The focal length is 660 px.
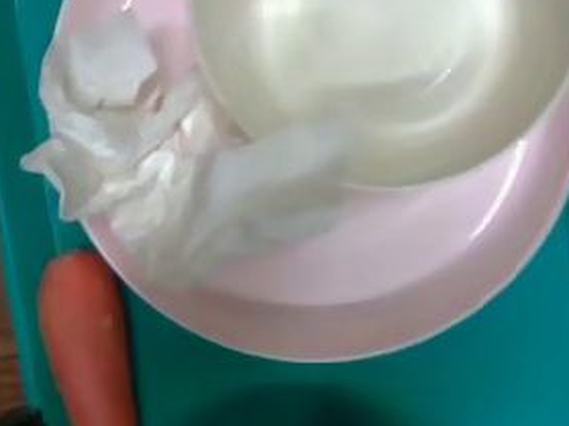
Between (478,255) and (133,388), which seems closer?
(478,255)

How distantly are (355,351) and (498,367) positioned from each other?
0.059m

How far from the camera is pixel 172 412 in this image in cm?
26.5

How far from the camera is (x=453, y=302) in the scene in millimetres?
229

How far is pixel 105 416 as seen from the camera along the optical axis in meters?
0.245

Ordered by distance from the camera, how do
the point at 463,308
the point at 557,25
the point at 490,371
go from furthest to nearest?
the point at 490,371 → the point at 463,308 → the point at 557,25

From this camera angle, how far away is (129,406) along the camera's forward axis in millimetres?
252

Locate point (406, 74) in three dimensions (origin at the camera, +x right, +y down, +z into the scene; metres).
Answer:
(0.045, -0.050, 0.238)

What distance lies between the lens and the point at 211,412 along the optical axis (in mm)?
262

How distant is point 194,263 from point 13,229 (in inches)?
3.66

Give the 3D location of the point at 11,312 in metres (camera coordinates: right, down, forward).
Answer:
(-0.103, 0.038, 0.256)

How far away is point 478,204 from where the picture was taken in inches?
9.29

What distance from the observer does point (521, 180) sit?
0.754ft

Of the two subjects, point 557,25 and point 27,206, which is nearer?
point 557,25

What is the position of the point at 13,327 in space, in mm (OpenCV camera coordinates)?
(-102, 43, 256)

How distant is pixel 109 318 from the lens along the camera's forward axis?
0.243m

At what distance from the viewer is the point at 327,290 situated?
24.9cm

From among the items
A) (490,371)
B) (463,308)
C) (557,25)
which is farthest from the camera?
(490,371)

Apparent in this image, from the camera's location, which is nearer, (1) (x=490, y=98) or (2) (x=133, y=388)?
(1) (x=490, y=98)

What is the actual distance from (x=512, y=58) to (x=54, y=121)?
0.497 feet

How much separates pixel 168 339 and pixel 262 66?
0.365ft

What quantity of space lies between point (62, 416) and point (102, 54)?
14.3cm

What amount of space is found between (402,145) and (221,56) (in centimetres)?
7.1
